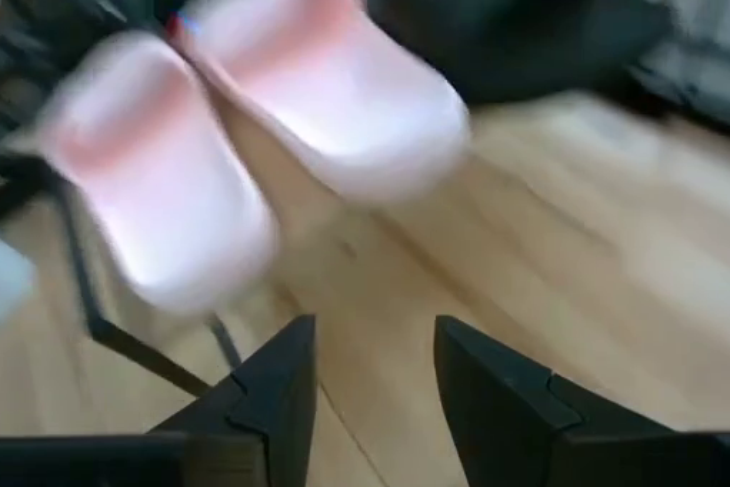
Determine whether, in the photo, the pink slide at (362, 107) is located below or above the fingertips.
Above.
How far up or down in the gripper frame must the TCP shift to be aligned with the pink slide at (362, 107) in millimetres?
Up by 43 mm.
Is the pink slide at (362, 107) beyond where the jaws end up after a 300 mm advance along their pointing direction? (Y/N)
N.
